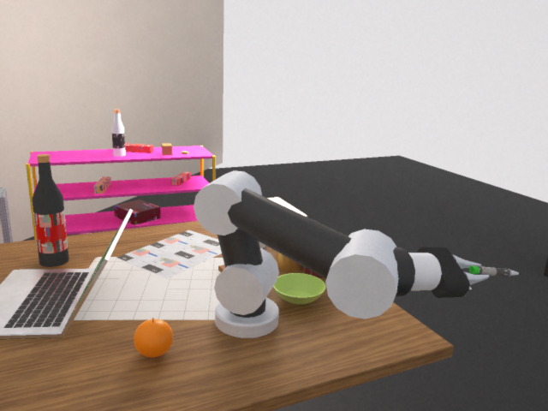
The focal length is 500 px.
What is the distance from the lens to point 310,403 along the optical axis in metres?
2.137

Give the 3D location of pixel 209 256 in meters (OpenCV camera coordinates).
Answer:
(-0.189, 0.149, 1.455)

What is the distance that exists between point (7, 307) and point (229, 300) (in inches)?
20.12

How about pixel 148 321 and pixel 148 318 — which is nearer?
pixel 148 321

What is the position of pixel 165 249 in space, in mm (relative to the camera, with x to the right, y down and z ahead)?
(-325, 132, 1491)

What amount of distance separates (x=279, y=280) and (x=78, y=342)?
48.7 centimetres

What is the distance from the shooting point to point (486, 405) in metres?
2.170

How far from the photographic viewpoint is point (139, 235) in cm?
158.9

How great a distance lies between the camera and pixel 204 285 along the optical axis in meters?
1.279

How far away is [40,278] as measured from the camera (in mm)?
1252

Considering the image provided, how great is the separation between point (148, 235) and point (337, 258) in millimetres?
957

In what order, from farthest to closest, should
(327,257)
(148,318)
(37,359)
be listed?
1. (148,318)
2. (37,359)
3. (327,257)

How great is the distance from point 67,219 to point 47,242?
139.0 centimetres

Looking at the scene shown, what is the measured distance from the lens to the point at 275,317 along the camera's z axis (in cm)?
108.1

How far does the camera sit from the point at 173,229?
5.441ft

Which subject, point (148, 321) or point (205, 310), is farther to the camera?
point (205, 310)

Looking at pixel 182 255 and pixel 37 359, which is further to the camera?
pixel 182 255

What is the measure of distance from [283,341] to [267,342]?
0.116 feet

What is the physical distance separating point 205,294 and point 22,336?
0.411 metres

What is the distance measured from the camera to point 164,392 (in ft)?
2.898

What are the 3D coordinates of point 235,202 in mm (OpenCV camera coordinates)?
(-77, -6, 978)

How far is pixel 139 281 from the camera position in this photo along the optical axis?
128.8 centimetres

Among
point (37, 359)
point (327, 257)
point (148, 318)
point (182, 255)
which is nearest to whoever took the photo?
point (327, 257)
